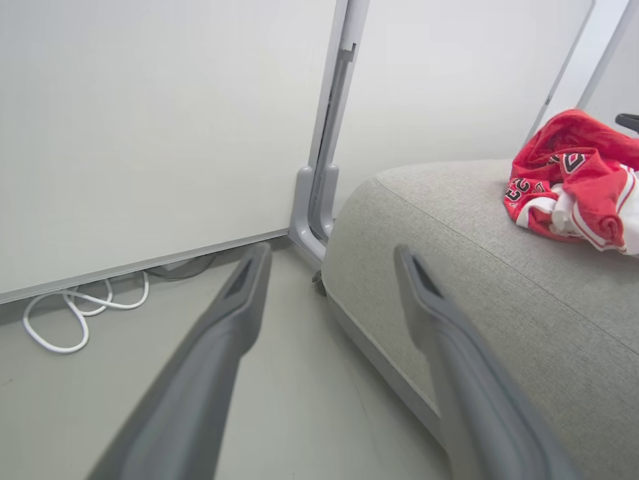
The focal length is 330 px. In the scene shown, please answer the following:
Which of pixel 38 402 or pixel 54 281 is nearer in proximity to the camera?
pixel 38 402

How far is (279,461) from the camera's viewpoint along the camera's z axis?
1.514 feet

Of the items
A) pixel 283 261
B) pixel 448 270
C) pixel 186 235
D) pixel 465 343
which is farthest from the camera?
pixel 283 261

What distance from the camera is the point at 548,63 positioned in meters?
1.071

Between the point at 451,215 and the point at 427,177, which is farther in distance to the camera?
the point at 427,177

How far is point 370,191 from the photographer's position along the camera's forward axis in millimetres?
500

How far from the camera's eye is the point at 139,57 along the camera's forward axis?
45.4 centimetres

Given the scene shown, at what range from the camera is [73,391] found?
498mm

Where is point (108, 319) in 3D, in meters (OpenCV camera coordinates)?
(-0.381, 0.143, 0.611)

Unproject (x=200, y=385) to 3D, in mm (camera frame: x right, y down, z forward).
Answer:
(-22, 27, 64)

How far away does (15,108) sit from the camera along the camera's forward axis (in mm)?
409

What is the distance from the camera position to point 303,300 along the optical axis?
2.376ft

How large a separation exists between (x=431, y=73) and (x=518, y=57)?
0.412m

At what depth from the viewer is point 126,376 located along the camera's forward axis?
1.736 feet

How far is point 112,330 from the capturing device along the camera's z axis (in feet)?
1.950

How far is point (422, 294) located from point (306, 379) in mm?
542

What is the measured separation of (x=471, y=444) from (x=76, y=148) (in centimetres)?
58.4

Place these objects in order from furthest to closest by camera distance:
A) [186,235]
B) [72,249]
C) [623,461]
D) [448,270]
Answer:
[186,235] > [72,249] > [448,270] > [623,461]

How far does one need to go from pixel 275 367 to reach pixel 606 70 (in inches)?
57.07

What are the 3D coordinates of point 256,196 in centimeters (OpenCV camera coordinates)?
(-13.4, -9.5, 70.6)

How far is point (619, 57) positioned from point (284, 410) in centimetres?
149.3

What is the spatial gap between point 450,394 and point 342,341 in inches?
24.04

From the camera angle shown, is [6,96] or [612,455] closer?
[612,455]
